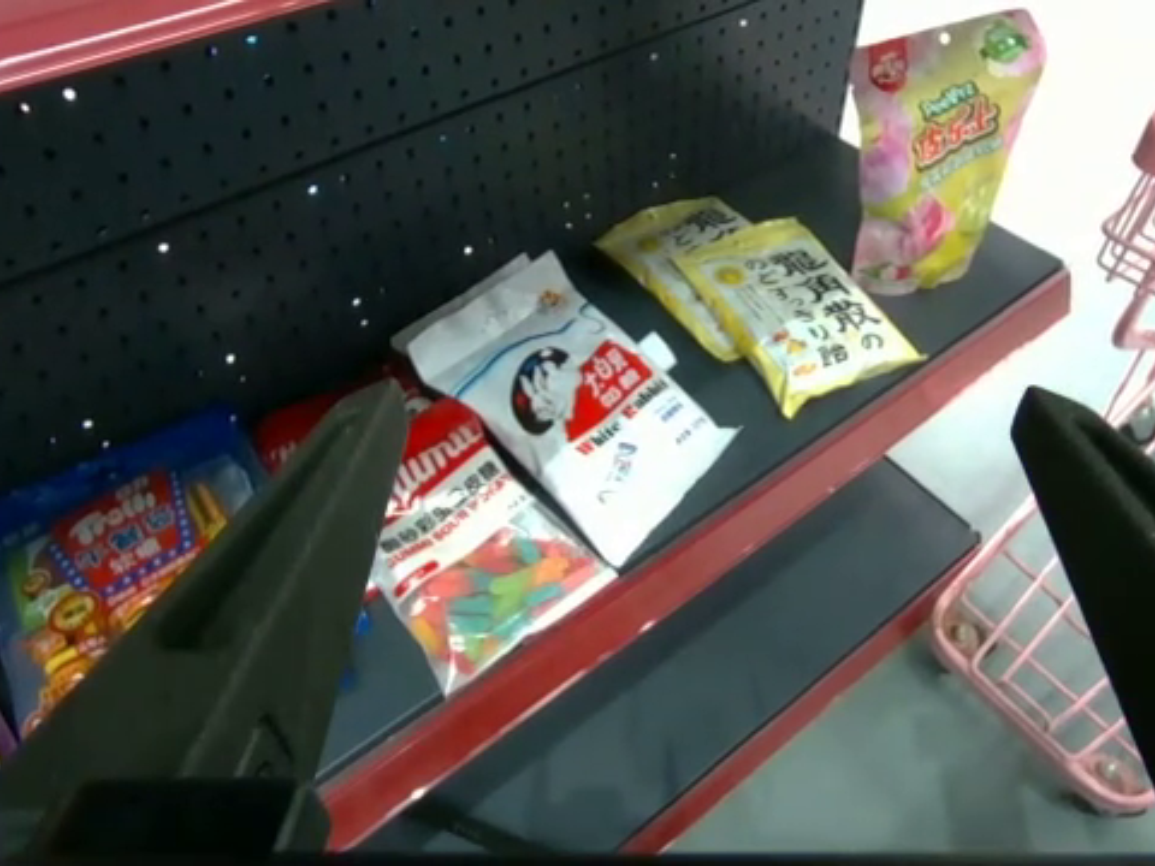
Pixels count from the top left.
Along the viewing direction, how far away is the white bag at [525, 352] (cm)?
The distance between the lens and the white bag at [525, 352] is 55.6 centimeters.
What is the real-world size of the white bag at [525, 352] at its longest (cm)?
End to end, the white bag at [525, 352] spans about 20.8 centimeters.
